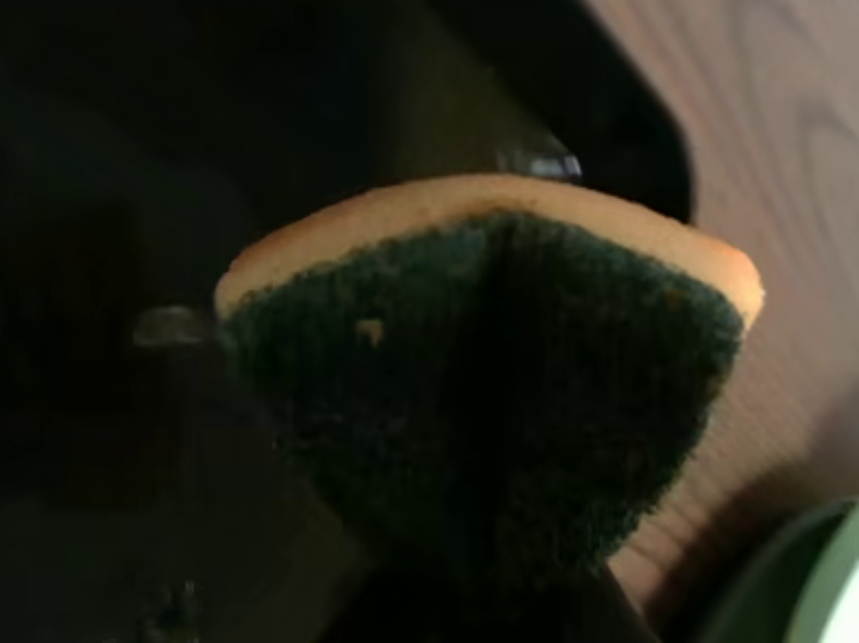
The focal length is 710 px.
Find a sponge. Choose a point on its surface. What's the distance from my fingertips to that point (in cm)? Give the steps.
Where the fingertips would meet: at (481, 515), depth ≈ 9.5 cm
Sponge: at (485, 325), depth ≈ 6.8 cm
Ahead = object depth − fingertip depth = 6.8 − 9.5 = -2.7 cm
Right of the fingertips ≈ 0.1 cm
Down from the fingertips ≈ -2.8 cm
Total distance = √(ahead² + right² + down²) = √((-2.7)² + 0.1² + (-2.8)²) = 3.9 cm
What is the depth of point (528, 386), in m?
0.068
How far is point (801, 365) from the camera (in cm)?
35.7
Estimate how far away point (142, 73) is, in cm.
13.7
